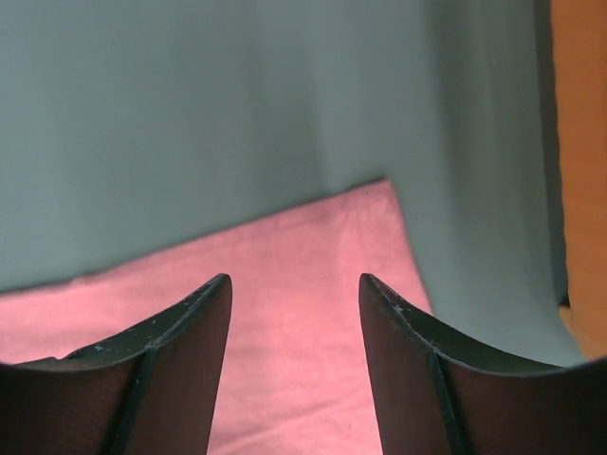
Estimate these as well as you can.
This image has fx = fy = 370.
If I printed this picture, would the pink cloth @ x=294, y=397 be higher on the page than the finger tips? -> no
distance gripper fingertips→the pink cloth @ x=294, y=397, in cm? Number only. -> 11.7
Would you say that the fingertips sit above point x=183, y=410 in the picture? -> yes
